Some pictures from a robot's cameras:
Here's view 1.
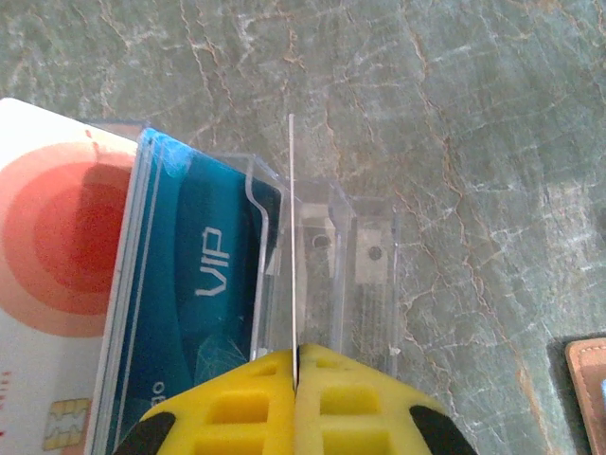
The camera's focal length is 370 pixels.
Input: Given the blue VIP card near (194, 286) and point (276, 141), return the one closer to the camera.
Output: In the depth comparison of the blue VIP card near (194, 286) and point (276, 141), the closer one is the blue VIP card near (194, 286).
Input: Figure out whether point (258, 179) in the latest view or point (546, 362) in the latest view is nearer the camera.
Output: Comparing how far point (546, 362) in the latest view and point (258, 179) in the latest view are from the camera, the nearer is point (258, 179) in the latest view.
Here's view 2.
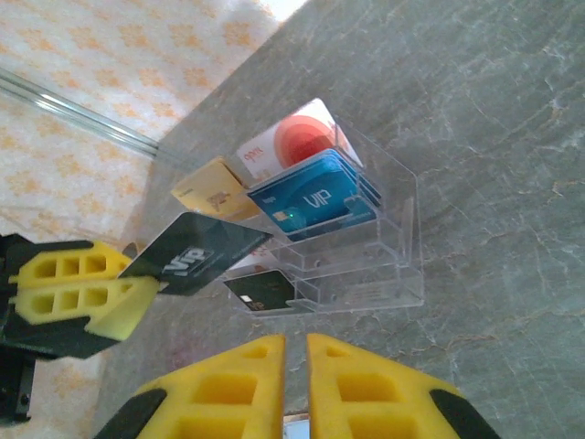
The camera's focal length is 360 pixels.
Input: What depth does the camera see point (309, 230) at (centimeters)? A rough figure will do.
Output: Point (309, 230) lies at roughly 28 centimeters from the camera.
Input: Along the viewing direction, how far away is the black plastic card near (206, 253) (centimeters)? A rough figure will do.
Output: As far as I can tell, the black plastic card near (206, 253) is 19 centimeters from the camera.
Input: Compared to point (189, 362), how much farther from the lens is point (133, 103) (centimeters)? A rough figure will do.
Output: Behind point (189, 362), at a greater camera distance, sits point (133, 103), by 34 centimeters.
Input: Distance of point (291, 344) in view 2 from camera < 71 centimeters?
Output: yep
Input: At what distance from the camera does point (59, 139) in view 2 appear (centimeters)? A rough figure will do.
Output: Point (59, 139) in view 2 is at a depth of 78 centimeters.
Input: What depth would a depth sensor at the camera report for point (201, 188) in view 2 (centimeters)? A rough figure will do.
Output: Seen from the camera, point (201, 188) in view 2 lies at a depth of 32 centimeters.
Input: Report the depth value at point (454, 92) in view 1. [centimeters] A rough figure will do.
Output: Along the camera's viewing axis, point (454, 92) in view 1 is 19 centimeters out.
